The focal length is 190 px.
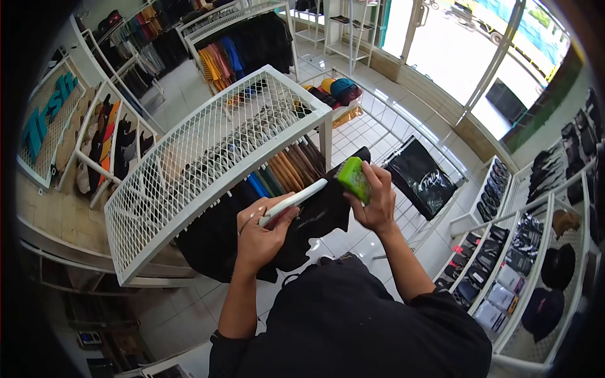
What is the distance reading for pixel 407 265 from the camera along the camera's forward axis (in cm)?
34.6

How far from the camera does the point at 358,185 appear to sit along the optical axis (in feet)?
1.052

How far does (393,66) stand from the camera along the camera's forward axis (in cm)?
183.2

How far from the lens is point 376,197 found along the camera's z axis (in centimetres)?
31.9

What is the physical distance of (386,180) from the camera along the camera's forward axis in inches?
13.22

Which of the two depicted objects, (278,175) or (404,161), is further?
(404,161)

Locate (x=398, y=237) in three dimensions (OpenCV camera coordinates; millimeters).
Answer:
(175, 103, 367)

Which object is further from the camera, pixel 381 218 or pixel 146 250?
pixel 146 250

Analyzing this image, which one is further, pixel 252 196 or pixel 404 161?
pixel 404 161

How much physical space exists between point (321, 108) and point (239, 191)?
1.348 ft

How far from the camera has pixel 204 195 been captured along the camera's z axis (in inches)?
18.28

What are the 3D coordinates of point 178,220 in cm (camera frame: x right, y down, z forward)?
(-37.7, 9.1, 43.9)

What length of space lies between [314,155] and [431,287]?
61.2 cm

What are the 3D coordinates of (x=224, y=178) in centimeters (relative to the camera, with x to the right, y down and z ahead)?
(-23.5, -2.5, 47.6)

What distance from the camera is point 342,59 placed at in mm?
2351

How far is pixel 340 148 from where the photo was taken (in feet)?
3.964

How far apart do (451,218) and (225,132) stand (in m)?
1.789

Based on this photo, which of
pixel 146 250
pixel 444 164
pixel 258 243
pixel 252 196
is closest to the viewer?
pixel 258 243

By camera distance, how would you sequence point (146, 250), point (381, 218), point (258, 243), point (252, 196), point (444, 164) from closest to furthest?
point (258, 243)
point (381, 218)
point (146, 250)
point (252, 196)
point (444, 164)

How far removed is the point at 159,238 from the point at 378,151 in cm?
120.3

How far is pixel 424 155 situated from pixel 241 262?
1.111 meters

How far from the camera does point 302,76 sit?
2.182m

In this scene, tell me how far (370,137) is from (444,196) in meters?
0.611
